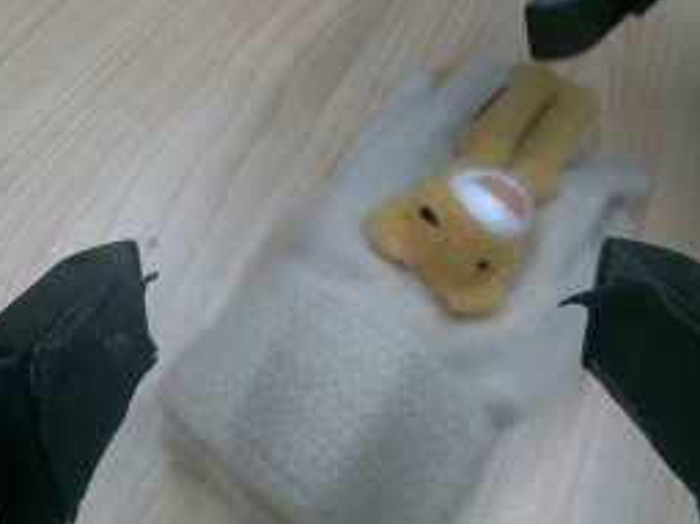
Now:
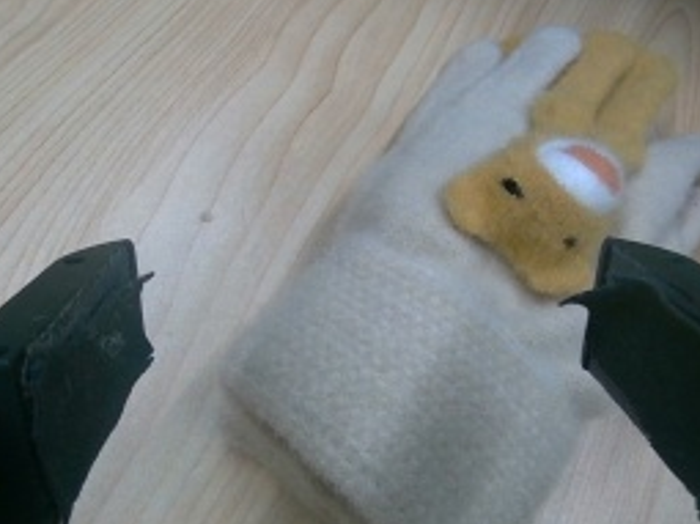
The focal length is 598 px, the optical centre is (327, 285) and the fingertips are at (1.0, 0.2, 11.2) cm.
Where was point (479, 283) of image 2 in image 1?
[400, 305]
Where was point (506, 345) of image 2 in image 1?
[424, 362]
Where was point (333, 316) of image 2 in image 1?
[263, 339]
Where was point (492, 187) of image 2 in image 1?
[411, 216]
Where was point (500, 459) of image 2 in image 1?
[418, 467]
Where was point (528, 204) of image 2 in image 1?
[443, 231]
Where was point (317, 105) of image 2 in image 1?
[262, 133]
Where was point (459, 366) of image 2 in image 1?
[379, 382]
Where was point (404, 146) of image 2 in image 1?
[337, 175]
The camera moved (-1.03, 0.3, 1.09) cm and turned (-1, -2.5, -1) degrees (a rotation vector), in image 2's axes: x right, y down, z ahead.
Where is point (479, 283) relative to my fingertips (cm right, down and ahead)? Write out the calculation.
In image 1: (400, 305)
Lens distortion: small
Without the rotation = (400, 305) rotated by (1, 2.5, 1) degrees = (426, 296)
Shift in x = 426 − 479 = -53 px
Pixels from centre = 426 − 327 = 99 px
Depth = (focal length × move right − pixels from centre × move ahead) ÷ shift = (598 × (-1.03) − 99 × 1.09) ÷ (-53) = (-615.94 − 107.91) ÷ (-53) = -723.85 ÷ (-53) = 13.7 cm
Right of the camera = (x − centre x) × depth ÷ focal length = (479 − 327) × 13.7 ÷ 598 = 3.5 cm
Down from the camera = (y − centre y) × depth ÷ focal length = (283 − 285) × 13.7 ÷ 598 = 0.0 cm
Offset = (right, down, depth) − fingertips = (3.5, 0.0, 13.7) − (1.0, 0.2, 11.2) = (2.5, -0.2, 2.5) cm
Is that point where the fingertips would close? no
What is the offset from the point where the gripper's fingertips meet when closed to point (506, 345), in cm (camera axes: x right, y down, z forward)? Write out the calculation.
In image 1: (424, 362)
Lens distortion: small
Without the rotation = (424, 362) rotated by (1, 2.5, 1) degrees = (449, 354)
Shift in x = 449 − 506 = -57 px
Pixels from centre = 449 − 327 = 122 px
Depth = (focal length × move right − pixels from centre × move ahead) ÷ shift = (598 × (-1.03) − 122 × 1.09) ÷ (-57) = (-615.94 − 132.98) ÷ (-57) = -748.92 ÷ (-57) = 13.1 cm
Right of the camera = (x − centre x) × depth ÷ focal length = (506 − 327) × 13.1 ÷ 598 = 3.9 cm
Down from the camera = (y − centre y) × depth ÷ focal length = (345 − 285) × 13.1 ÷ 598 = 1.3 cm
Offset = (right, down, depth) − fingertips = (3.9, 1.3, 13.1) − (1.0, 0.2, 11.2) = (2.9, 1.1, 1.9) cm
Is that point where the fingertips would close? no
